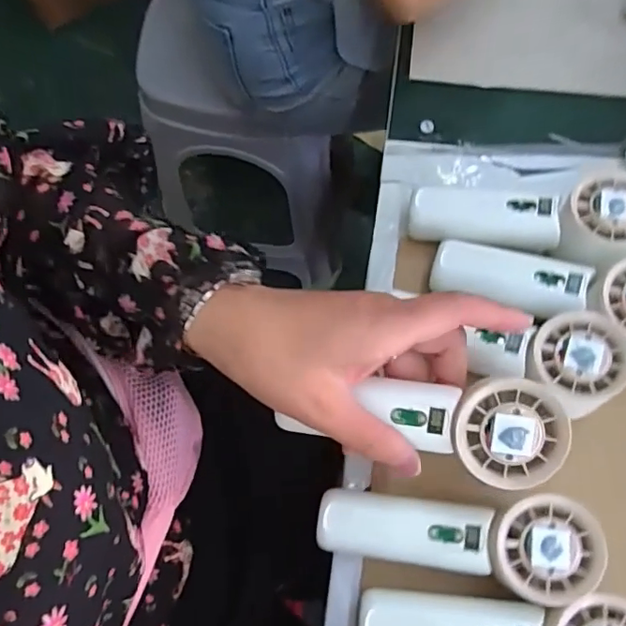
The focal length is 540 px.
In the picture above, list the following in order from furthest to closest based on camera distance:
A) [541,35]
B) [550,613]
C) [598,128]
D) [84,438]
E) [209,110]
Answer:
[209,110], [541,35], [598,128], [550,613], [84,438]

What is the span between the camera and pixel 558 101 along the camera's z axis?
1.494 feet

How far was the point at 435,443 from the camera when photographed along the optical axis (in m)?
0.285

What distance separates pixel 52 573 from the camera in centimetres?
19.8

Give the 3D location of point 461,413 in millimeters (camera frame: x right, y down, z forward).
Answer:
(80, 56, 277)

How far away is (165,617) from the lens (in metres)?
0.322

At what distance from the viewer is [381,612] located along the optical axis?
281mm

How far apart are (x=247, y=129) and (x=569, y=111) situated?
49.3 cm

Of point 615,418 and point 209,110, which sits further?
point 209,110

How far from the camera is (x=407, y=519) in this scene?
0.979ft

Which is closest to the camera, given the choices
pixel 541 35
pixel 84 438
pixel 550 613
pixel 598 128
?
pixel 84 438

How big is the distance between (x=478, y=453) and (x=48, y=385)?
0.210 meters

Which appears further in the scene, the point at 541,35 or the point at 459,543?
the point at 541,35

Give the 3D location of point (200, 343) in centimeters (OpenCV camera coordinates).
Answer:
(-5.6, 1.9, 27.8)

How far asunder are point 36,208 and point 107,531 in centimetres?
19.4

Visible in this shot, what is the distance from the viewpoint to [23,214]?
0.329 metres

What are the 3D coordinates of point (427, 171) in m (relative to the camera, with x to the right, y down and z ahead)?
(0.091, -0.103, 0.433)

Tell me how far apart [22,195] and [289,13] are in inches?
16.41

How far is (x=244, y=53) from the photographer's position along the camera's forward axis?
672 mm

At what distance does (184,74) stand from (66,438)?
70.4 cm

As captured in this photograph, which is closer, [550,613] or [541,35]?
[550,613]

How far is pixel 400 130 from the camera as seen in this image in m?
0.448

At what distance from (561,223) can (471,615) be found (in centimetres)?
25.4
